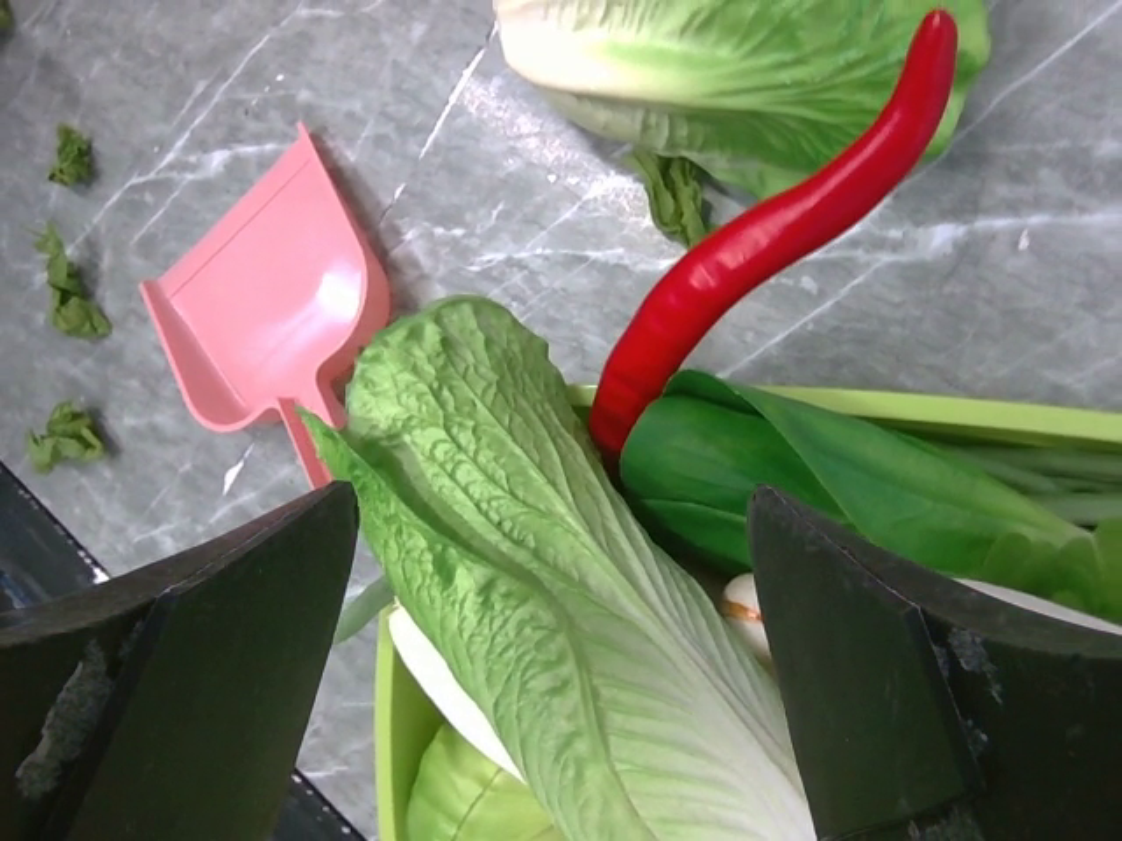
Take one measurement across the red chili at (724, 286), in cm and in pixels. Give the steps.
True size ~ 14.7 cm
Opposite edges: (589, 423), (955, 55)
Apparent size = sqrt((955 - 589)**2 + (423 - 55)**2) = 519 px
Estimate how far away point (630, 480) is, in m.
0.225
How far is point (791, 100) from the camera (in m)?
0.243
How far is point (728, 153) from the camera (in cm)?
28.4
